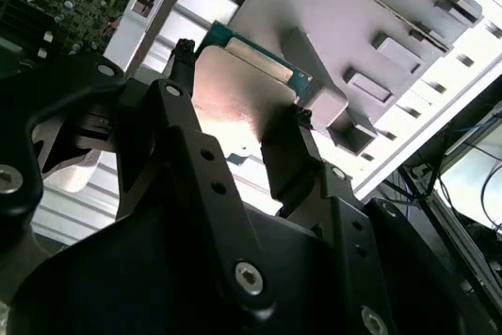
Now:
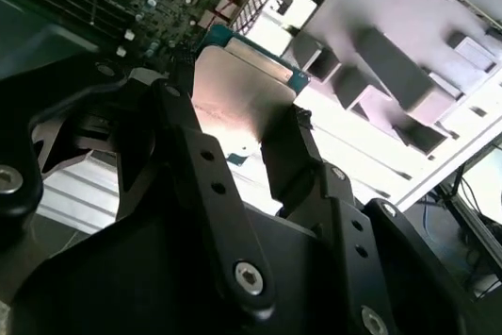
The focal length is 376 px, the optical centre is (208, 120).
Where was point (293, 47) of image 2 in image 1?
hidden
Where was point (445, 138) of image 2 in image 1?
[372, 138]
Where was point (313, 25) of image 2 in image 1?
[238, 25]
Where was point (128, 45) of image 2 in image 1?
[49, 47]
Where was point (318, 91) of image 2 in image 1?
hidden
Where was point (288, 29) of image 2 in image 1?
hidden
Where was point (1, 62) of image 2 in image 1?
out of view
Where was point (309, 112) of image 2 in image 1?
on the gripper
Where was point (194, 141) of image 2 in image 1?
on the gripper
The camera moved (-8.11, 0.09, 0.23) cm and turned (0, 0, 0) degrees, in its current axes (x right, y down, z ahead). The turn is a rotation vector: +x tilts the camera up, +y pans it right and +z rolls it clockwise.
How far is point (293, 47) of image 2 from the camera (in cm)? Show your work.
In image 1: hidden, so can't triangulate
Depth by eye ≈ 40.8 cm
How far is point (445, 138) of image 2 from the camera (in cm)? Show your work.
In image 1: (372, 138)
Lens distortion: small
With the camera's turn undone = (372, 138) rotated by (0, 0, 0) degrees = (372, 138)
Disparity in x = 372 - 445 = -73 px
Pixels from centre = 372 - 208 = 164 px
Depth = (focal length × move right - pixels from centre × move ahead) / disparity = (376 × (-8.11) - 164 × 0.23) / (-73) = (-3049.36 - 37.72) / (-73) = -3087.08 / (-73) = 42.3 cm
